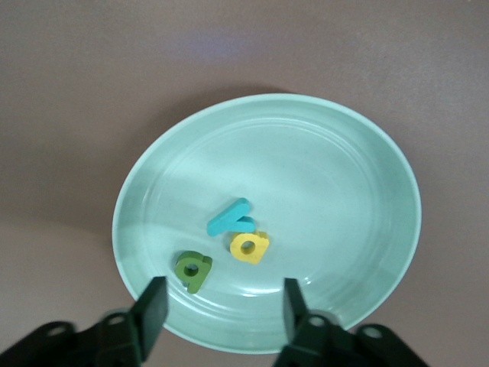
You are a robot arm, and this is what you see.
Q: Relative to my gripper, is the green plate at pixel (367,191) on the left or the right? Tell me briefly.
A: The green plate at pixel (367,191)? right.
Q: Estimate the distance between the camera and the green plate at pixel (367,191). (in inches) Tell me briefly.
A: Estimated at 7.9 inches.
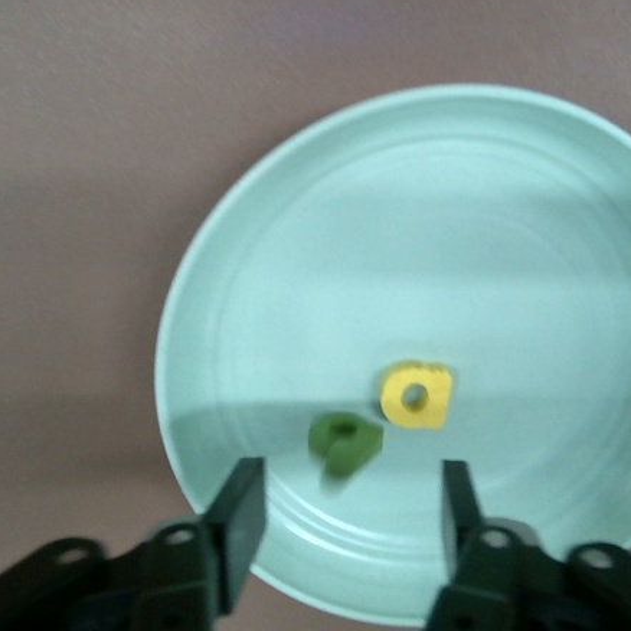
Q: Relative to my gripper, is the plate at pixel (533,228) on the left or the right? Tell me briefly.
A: The plate? right.
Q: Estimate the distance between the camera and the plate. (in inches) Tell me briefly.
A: Estimated at 7.9 inches.
